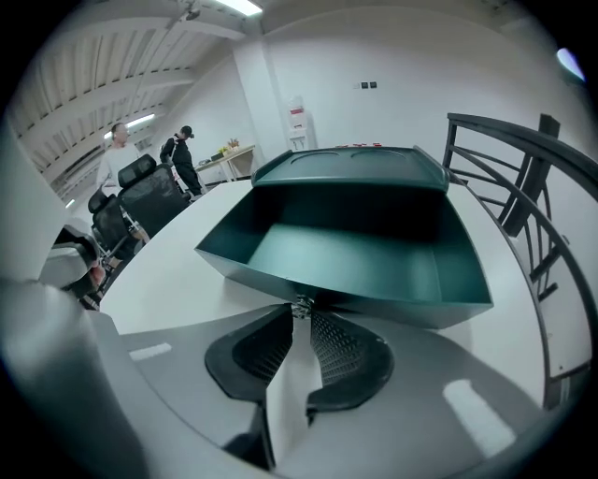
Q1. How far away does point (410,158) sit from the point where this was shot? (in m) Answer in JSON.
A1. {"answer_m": 0.152}

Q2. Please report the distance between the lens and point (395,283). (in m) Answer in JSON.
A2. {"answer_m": 0.110}

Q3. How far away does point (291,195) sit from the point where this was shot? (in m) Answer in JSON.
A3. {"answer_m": 0.176}

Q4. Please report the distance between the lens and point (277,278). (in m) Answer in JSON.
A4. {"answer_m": 0.087}

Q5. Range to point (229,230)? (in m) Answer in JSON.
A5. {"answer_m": 0.160}

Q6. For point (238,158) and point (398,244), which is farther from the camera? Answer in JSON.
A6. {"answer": "point (238,158)"}

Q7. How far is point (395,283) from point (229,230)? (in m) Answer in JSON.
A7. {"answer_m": 0.186}

